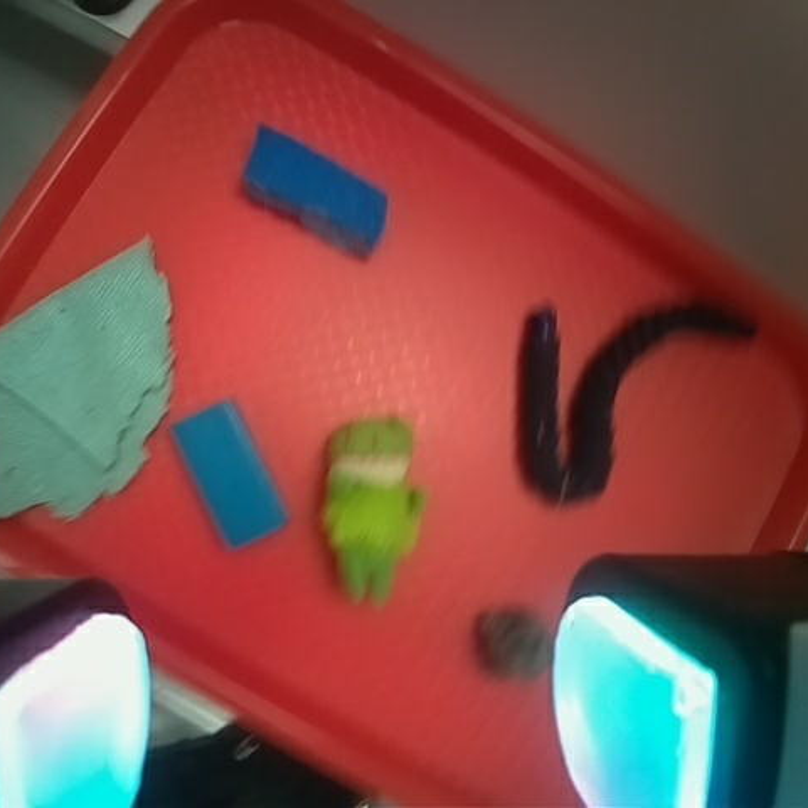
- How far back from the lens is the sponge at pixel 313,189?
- Maybe 28.0cm.
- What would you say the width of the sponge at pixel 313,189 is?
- Around 3.6cm across.
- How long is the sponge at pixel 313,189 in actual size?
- It's 7.8cm long.
